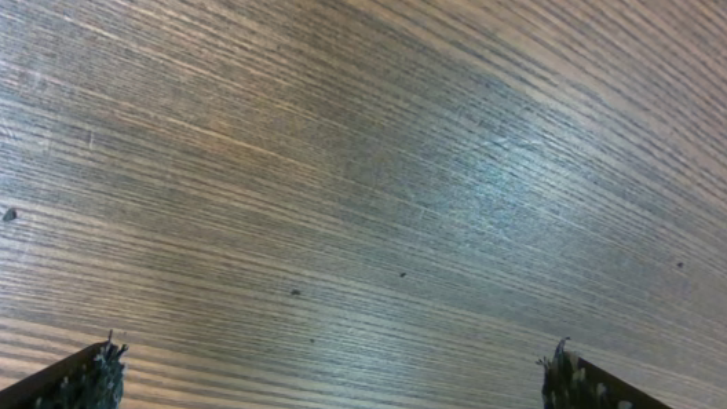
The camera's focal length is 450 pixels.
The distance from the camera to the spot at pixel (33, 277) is 12.2 cm.
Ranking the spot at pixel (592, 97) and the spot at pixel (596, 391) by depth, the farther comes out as the spot at pixel (592, 97).
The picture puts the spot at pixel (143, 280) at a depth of 13.3 cm.
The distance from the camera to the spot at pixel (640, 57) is 15.4 cm.
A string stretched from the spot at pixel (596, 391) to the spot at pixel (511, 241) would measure 9.4 cm.
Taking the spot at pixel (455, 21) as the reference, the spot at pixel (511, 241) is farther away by 4.0 cm.
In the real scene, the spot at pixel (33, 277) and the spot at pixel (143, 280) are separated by 3.0 cm, point to point.
